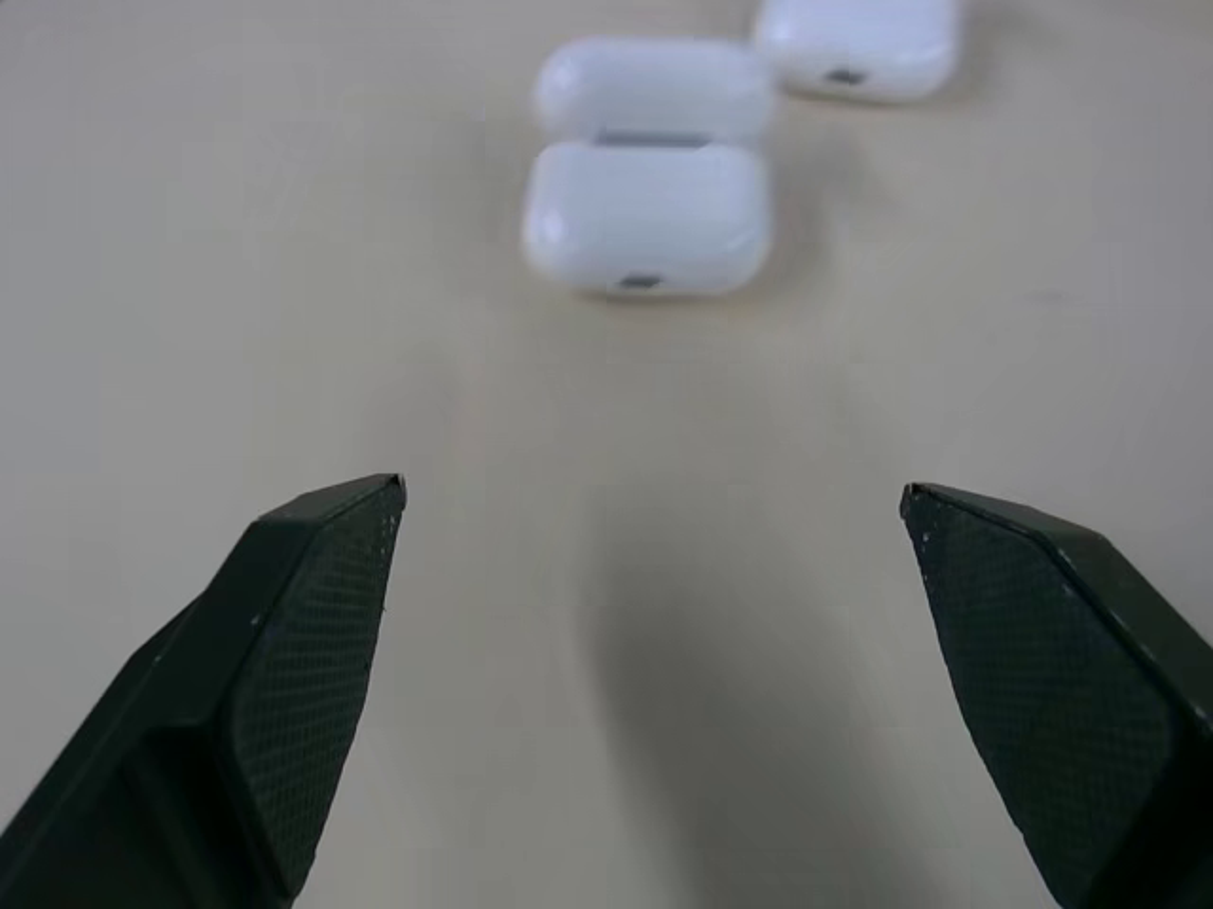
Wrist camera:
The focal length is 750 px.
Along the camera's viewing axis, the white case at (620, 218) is 6.1 inches out.
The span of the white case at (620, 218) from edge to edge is 1.2 inches.
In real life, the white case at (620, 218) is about 2.1 inches long.
